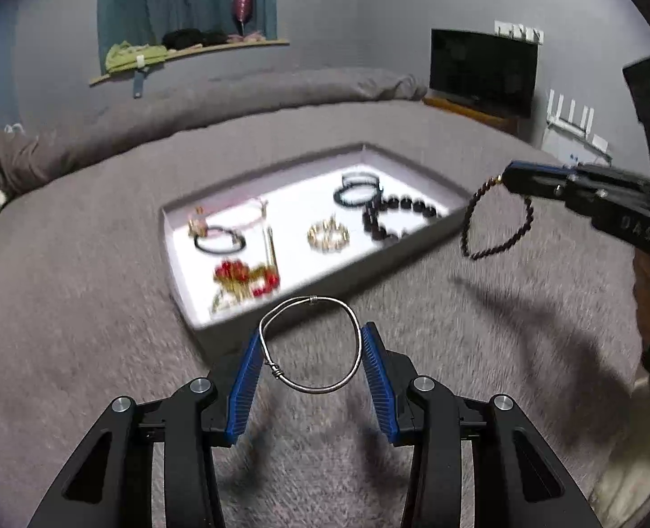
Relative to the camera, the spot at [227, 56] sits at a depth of 158.3 cm.
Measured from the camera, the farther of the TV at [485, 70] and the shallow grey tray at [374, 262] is the TV.
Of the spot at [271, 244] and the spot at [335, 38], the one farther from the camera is the spot at [335, 38].
